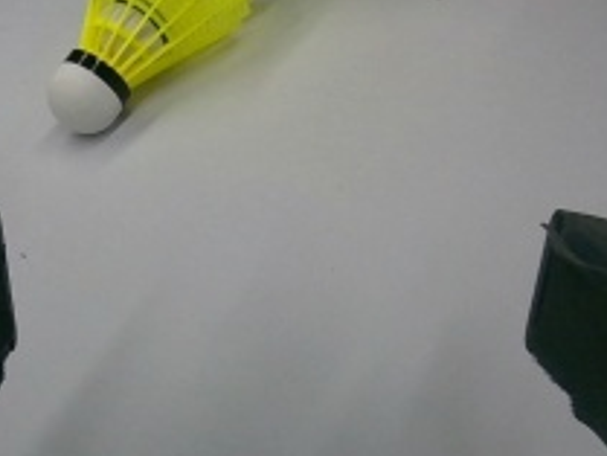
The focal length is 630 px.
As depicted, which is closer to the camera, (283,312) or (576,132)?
(283,312)

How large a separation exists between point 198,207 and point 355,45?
9.9 centimetres

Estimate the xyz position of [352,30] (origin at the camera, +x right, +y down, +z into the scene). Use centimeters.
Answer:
(1.9, -7.8, 25.9)

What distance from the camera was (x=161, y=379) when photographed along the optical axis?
152 mm

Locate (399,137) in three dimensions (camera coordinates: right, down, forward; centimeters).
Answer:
(3.0, -2.8, 20.8)

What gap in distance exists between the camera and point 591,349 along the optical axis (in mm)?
86

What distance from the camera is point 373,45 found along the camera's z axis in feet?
0.818

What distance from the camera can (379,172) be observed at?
197 millimetres

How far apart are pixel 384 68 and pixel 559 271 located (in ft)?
0.527

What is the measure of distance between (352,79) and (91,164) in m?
0.099

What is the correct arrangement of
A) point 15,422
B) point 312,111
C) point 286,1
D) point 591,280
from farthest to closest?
1. point 286,1
2. point 312,111
3. point 15,422
4. point 591,280

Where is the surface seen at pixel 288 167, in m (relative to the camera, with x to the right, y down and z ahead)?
(-0.005, -0.019, 0.204)

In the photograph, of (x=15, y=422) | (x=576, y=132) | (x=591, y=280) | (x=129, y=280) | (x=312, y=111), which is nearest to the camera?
(x=591, y=280)

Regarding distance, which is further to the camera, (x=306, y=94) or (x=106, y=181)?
(x=306, y=94)

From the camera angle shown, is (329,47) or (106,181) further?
(329,47)

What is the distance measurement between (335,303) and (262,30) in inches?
5.90

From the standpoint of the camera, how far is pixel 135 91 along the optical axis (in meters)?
0.250

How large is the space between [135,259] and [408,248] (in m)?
0.078

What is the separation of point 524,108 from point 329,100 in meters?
0.063

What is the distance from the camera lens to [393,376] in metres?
0.146

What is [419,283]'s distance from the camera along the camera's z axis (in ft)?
0.541

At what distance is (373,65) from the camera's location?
24.0 centimetres

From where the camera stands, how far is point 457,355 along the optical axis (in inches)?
5.85
